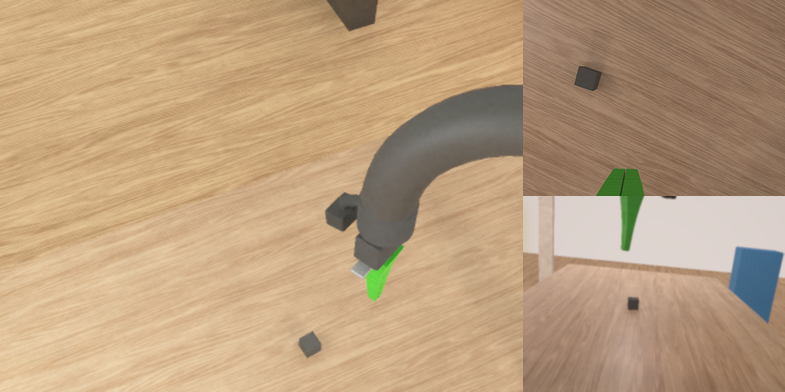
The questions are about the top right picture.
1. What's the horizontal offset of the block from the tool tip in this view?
left 5.6 cm
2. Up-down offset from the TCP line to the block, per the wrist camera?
up 6.1 cm
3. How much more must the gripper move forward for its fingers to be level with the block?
approximately 11.5 cm
